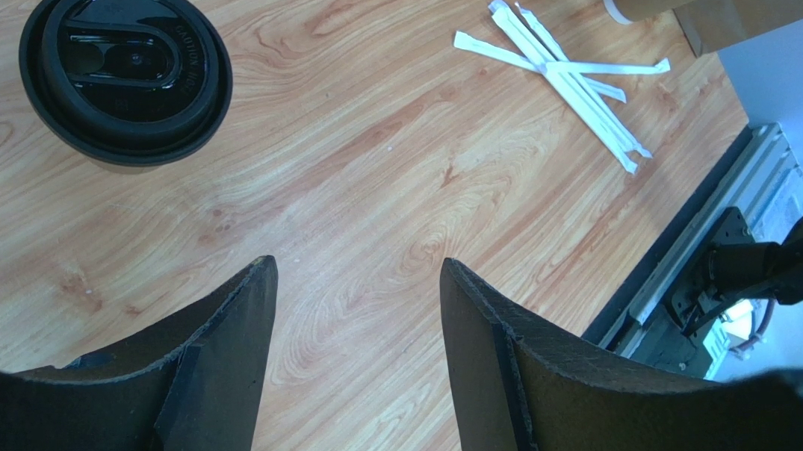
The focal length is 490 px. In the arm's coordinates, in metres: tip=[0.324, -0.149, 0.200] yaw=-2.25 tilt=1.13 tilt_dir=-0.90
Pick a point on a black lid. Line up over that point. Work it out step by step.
Black lid: pixel (123, 54)
Going straight down, the gripper lands at: (233, 292)
Error right in the image ≈ -0.076 m
Error up in the image ≈ 0.097 m
Image right, in the arm's axes = (cos(yaw), sin(yaw)) = (cos(-2.25), sin(-2.25)) = (-0.628, -0.778)
Image up, in the arm's axes = (-sin(yaw), cos(yaw)) = (0.778, -0.628)
Move = error right * image right + error up * image up = -0.076 * (-0.628, -0.778) + 0.097 * (0.778, -0.628) = (0.123, -0.002) m
Target = tip + move = (0.324, -0.149) + (0.123, -0.002) = (0.447, -0.151) m
Length of the move = sqrt(0.123^2 + (-0.002)^2) = 0.123 m
Lined up already (within 0.02 m)? 0.123 >= 0.02, so no
